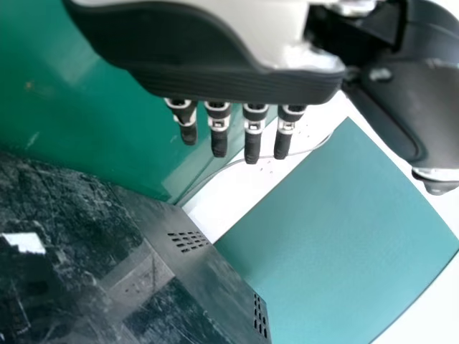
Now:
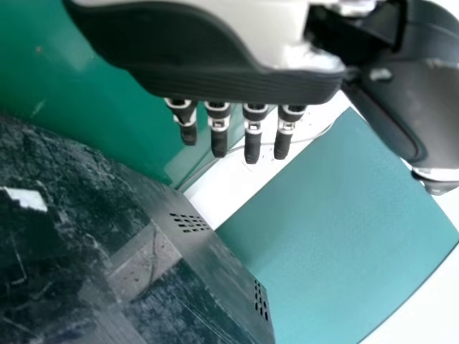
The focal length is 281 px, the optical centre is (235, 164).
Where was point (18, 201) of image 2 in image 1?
[16, 246]
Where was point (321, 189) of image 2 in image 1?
[320, 201]
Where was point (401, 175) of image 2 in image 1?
[401, 183]
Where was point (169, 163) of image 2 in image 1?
[168, 178]
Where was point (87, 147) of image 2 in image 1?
[83, 174]
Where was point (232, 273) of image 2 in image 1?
[231, 290]
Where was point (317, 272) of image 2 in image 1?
[317, 283]
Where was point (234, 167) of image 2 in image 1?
[233, 178]
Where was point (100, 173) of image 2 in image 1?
[96, 201]
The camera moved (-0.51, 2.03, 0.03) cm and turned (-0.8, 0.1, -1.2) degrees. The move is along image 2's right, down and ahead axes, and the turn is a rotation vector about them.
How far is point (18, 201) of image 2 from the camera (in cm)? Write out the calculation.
In image 1: (16, 246)
Lens distortion: too large to triangulate
Depth: about 11.6 cm
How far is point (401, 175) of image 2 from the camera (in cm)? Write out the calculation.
In image 1: (401, 183)
Lens distortion: too large to triangulate
Depth: about 54.2 cm
